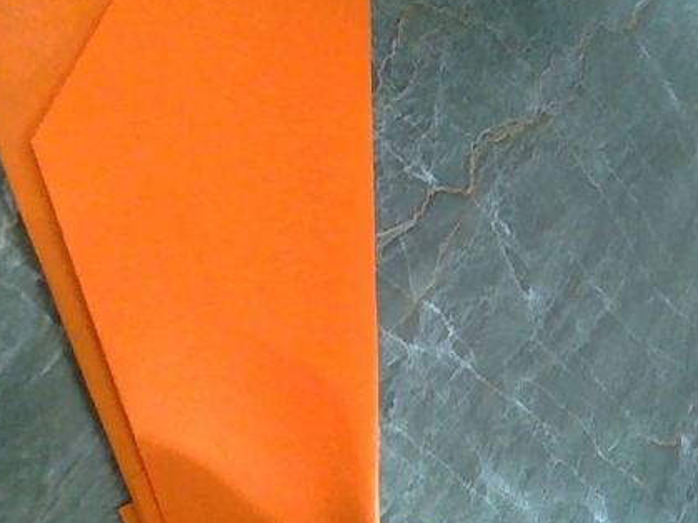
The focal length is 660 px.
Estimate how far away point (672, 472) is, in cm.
14.8
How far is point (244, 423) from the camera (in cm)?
8.5
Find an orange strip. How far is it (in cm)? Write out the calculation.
Location: (202, 142)
Opposite edges: (75, 266), (373, 259)
Span in the image = √((373 − 75)² + (266 − 259)²) = 298 px
True span ≈ 4.1 cm
Depth = focal length × true span / span in the image = 660 × 4.1 / 298 = 9.1 cm
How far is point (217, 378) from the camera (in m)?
0.083
